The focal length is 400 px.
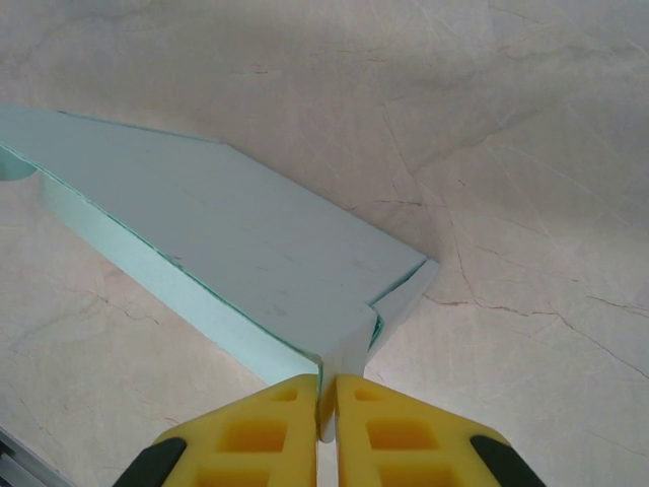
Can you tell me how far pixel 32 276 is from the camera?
32.6 centimetres

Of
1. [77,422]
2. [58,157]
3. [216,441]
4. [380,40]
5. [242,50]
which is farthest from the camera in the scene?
[77,422]

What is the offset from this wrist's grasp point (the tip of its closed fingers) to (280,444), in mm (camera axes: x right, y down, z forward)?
(-8, 0, -23)

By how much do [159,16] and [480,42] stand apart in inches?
8.39

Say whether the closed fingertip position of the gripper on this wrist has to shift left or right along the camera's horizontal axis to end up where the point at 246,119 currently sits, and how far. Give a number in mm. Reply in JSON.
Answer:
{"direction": "left", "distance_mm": 47}

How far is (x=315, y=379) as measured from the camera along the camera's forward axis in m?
0.085

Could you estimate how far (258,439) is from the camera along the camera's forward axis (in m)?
0.071

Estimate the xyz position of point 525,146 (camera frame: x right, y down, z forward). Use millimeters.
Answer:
(99, -47, 189)

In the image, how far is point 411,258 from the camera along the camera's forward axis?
0.192 metres

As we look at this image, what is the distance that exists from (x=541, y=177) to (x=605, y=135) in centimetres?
3.1

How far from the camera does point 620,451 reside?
17.6 centimetres

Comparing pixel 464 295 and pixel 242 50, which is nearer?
pixel 464 295

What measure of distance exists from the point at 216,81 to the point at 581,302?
9.47 inches

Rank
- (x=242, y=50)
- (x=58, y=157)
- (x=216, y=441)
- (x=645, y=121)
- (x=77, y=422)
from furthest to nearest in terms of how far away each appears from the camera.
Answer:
(x=77, y=422)
(x=242, y=50)
(x=645, y=121)
(x=58, y=157)
(x=216, y=441)

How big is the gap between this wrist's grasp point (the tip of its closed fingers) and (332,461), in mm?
163

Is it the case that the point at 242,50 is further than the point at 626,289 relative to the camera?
Yes

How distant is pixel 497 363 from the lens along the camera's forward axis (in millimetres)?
195

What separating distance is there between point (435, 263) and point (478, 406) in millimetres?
75

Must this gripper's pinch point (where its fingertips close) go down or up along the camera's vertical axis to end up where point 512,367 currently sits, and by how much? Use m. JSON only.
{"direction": "down", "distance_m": 0.025}

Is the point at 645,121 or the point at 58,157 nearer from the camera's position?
the point at 58,157

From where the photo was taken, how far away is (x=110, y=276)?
29.3 cm

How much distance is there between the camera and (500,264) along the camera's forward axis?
19.4 cm

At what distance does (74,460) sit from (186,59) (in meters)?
0.314

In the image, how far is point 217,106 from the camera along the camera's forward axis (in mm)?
256

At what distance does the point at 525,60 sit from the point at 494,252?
0.093m

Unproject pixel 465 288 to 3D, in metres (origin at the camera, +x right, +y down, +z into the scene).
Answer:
(0.074, 0.022, 0.200)

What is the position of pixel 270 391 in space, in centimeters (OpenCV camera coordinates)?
(-1.0, 3.0, 8.0)
